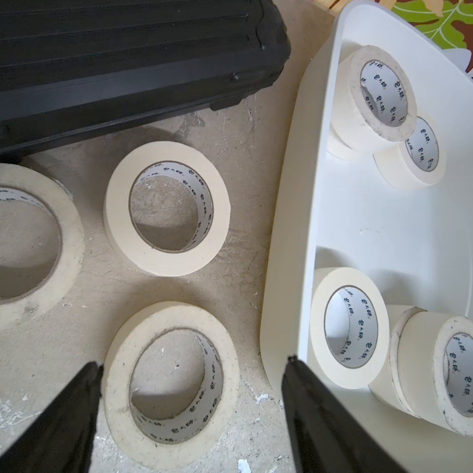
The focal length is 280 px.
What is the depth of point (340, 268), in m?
0.308
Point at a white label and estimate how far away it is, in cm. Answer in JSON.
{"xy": [381, 88], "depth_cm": 36.6}
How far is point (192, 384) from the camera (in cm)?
26.7
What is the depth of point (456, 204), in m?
0.420
